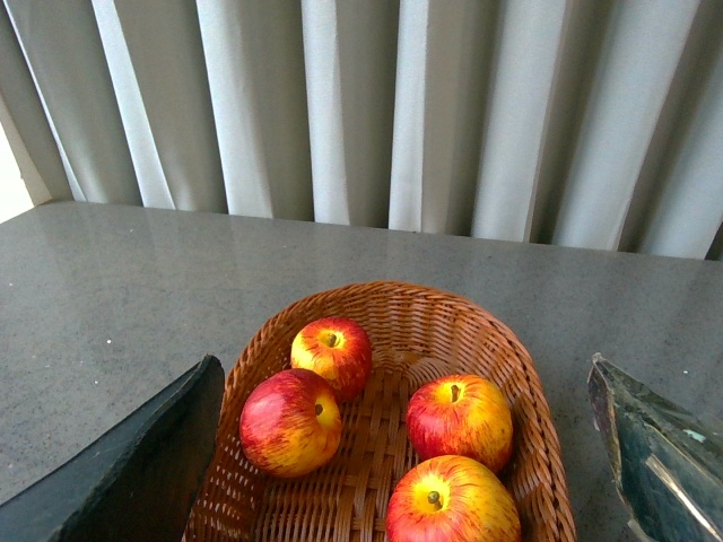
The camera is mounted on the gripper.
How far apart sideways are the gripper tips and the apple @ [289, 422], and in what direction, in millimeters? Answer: About 55 mm to the left.
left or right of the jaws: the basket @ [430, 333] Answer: Right, no doubt.
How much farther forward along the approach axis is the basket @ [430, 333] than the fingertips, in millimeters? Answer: About 277 mm along the axis.
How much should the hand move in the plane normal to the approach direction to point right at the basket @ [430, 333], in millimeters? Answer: Go 60 mm to the right and 201 mm down.
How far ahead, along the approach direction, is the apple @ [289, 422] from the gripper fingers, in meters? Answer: 0.127 m from the fingertips.
